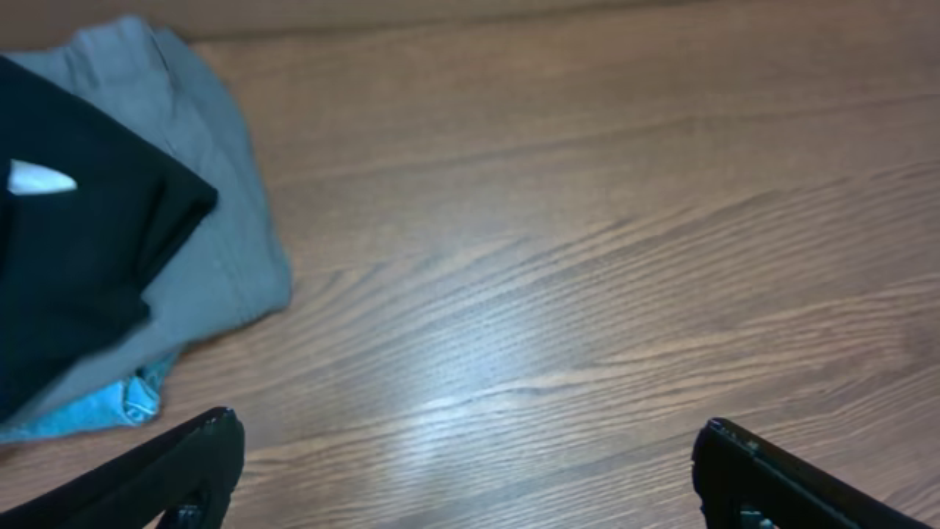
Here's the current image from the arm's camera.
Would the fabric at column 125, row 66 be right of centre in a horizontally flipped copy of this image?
Yes

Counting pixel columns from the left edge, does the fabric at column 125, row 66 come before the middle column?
Yes

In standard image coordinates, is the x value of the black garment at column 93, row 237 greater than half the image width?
No

